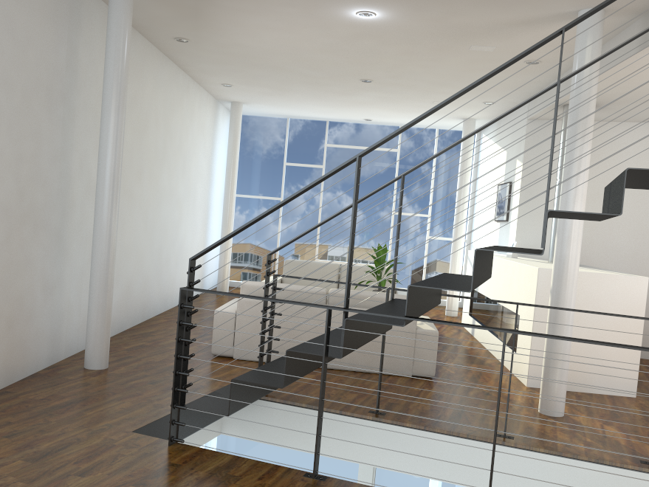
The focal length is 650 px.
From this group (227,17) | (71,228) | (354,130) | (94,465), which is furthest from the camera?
(354,130)

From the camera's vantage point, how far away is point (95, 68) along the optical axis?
14.3 ft

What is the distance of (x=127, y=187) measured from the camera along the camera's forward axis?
5.17 m

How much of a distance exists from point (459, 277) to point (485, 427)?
951 millimetres

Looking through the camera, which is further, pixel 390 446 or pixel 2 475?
pixel 390 446

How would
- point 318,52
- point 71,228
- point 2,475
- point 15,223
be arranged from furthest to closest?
point 318,52 → point 71,228 → point 15,223 → point 2,475

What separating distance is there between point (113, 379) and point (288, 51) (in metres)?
2.98

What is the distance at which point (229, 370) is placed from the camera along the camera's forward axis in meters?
4.34

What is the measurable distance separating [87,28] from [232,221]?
4.13 meters

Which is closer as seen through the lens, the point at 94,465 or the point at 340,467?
the point at 94,465

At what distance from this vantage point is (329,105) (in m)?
7.81

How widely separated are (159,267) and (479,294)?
317 centimetres

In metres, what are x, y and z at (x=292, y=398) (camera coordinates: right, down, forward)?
(-0.19, 0.91, 3.82)

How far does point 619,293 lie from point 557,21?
188 cm

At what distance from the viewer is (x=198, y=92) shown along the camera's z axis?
23.3ft

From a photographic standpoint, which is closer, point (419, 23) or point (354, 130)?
point (419, 23)

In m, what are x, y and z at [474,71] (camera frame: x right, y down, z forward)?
(1.26, -1.45, 5.56)

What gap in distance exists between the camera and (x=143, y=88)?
211 inches

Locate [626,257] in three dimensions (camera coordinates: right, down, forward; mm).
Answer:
(2842, 136, 6245)

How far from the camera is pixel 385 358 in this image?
461cm

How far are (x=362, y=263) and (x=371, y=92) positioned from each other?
2924mm

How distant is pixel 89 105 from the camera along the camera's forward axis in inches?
170

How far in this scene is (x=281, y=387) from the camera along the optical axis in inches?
109
